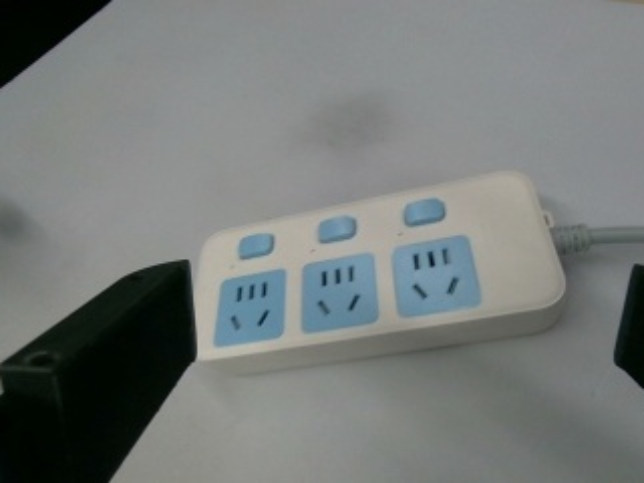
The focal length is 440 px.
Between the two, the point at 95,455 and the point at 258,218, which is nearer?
the point at 95,455

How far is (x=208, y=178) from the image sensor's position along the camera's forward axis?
0.306 metres

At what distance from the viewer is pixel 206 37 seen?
41.0 cm

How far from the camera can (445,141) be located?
0.822ft

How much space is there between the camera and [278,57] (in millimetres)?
354

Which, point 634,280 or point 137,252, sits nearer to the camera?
point 634,280

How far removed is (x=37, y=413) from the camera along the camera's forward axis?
6.0 centimetres

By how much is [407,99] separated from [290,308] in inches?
6.43

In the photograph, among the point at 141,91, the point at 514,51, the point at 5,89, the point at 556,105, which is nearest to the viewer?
the point at 556,105

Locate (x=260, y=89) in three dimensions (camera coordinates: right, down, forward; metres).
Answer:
(-0.046, -0.116, 0.340)

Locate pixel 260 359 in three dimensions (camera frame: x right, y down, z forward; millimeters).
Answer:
(-27, 52, 197)

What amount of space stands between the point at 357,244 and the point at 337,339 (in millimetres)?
45

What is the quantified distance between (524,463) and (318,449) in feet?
0.274

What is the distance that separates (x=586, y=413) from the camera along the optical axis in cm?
15.8

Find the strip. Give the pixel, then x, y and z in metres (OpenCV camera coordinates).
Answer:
[377, 280], at (0.024, 0.017, 0.188)

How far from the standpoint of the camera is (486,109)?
253 millimetres

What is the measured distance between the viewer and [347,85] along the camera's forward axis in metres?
0.307

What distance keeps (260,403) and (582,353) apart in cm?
14.4
